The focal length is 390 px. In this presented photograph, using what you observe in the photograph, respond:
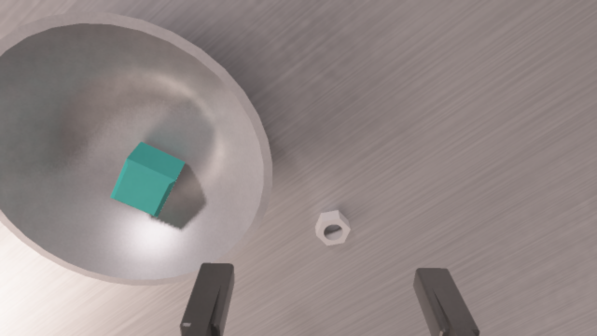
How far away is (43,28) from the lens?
4.24 inches

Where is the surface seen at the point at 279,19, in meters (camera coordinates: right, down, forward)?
(-0.007, -0.051, 0.134)

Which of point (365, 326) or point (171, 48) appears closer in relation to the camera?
point (171, 48)

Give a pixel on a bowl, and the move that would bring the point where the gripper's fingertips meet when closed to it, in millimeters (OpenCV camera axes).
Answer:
(89, 132), offset (-87, -49, 17)

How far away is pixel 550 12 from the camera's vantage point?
0.136m

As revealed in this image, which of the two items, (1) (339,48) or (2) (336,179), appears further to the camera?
(2) (336,179)

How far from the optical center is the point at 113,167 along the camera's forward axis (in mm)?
152

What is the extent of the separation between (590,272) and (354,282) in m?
0.115

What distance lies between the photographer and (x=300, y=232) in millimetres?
174

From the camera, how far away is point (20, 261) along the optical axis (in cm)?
17.6

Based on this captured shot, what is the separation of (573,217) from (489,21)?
100 mm

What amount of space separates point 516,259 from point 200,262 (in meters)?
0.145

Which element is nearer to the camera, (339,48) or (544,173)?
(339,48)

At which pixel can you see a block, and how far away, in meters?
(146,179), 0.135 meters

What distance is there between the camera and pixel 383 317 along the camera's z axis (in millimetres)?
200

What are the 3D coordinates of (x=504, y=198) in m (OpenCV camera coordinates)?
(0.089, 0.013, 0.169)

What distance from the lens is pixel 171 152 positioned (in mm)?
150

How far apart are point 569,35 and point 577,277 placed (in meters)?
0.120

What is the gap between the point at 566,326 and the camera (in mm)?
207

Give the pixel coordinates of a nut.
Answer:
(332, 234)
